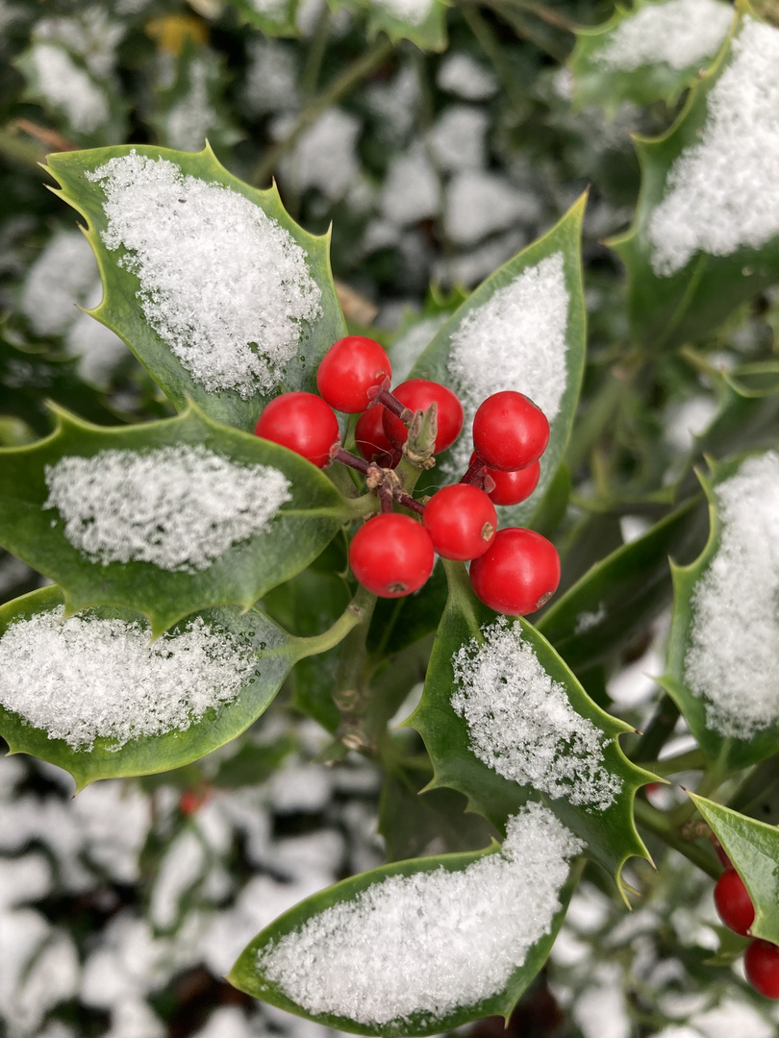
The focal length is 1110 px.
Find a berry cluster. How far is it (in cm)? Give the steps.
Location: (418, 439)
Opposite edges: (316, 379), (554, 591)
Apparent size = sqrt((554 - 316)**2 + (591 - 379)**2) = 319 px
Physical size ~ 3.2 cm
Distance from the camera = focal length * physical size / apparent size = 1110 * 3.2 / 319 = 11.1 cm
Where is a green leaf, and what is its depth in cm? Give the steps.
Location: (527, 385)
Opposite edges: (502, 522), (583, 195)
Apparent size = sqrt((583 - 502)**2 + (522 - 195)**2) = 337 px
Physical size ~ 4.1 cm
Distance from the camera = focal length * physical size / apparent size = 1110 * 4.1 / 337 = 13.5 cm
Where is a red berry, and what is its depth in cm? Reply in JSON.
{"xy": [516, 572], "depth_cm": 11.1}
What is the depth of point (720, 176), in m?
0.159
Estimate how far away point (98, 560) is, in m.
0.103
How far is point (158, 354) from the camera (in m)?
0.115
